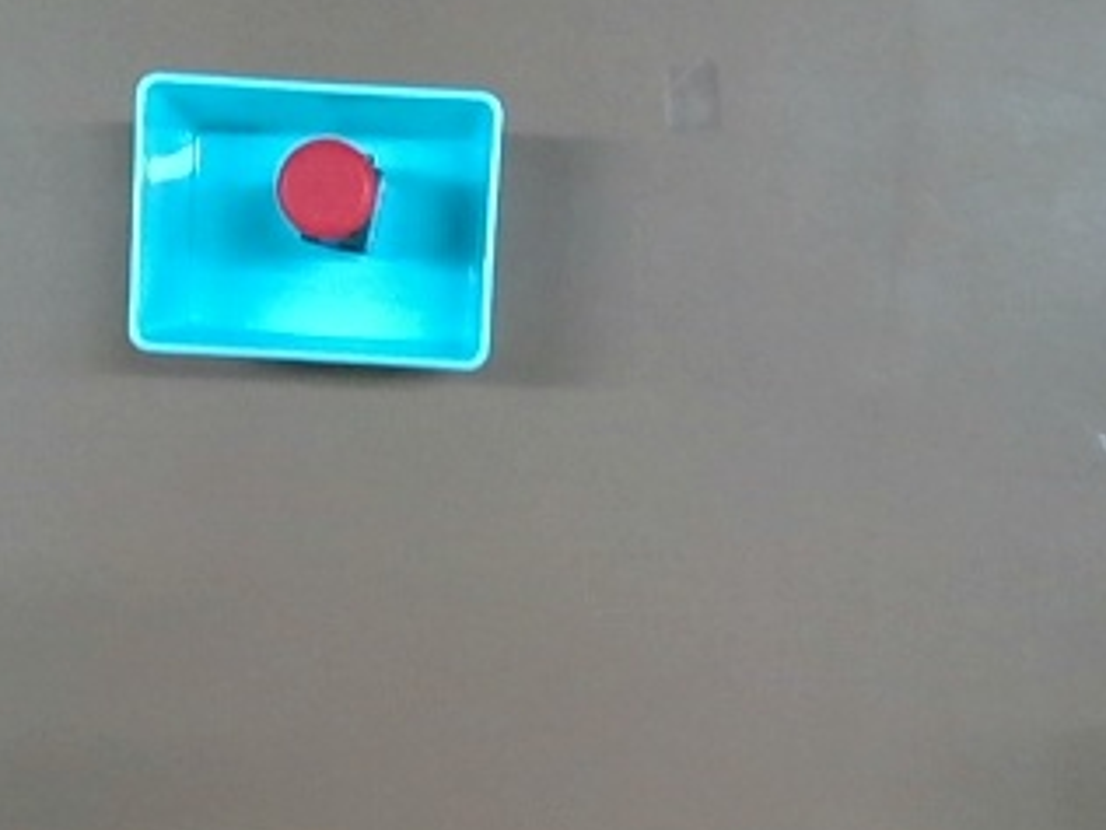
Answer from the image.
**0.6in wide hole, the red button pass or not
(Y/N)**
N

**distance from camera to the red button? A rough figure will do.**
21in

